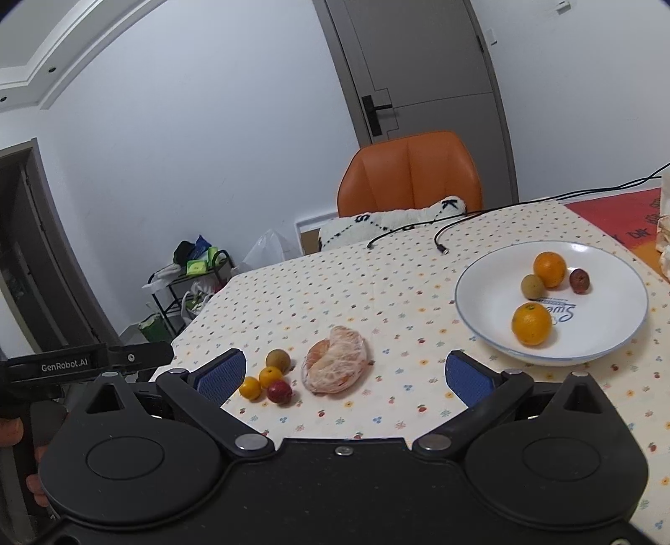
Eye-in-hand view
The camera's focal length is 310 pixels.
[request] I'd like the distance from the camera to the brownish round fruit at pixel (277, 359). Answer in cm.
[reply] 32.3 cm
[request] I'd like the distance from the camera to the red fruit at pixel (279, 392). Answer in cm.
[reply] 27.7 cm
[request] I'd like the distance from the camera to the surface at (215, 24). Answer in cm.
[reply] 132.2 cm
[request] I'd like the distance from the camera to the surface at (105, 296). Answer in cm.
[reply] 217.5 cm
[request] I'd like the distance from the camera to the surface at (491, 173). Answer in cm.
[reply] 164.5 cm
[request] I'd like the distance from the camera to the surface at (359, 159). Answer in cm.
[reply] 101.5 cm
